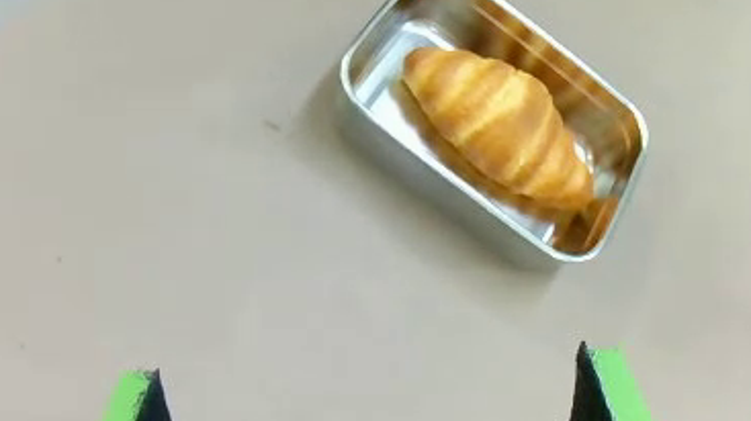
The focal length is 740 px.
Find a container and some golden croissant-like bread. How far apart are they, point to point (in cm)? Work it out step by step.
Container: at (440, 7), depth ≈ 46.7 cm
Golden croissant-like bread: at (494, 113), depth ≈ 43.9 cm
Offset across the image ≈ 7.6 cm
Depth offset = 46.7 − 43.9 = 2.8 cm
Distance = √(offset across the image² + depth offset²) = √(7.6² + 2.8²) = 8.1 cm
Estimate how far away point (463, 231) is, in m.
0.451
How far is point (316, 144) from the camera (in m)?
0.443
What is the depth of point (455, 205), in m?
0.435
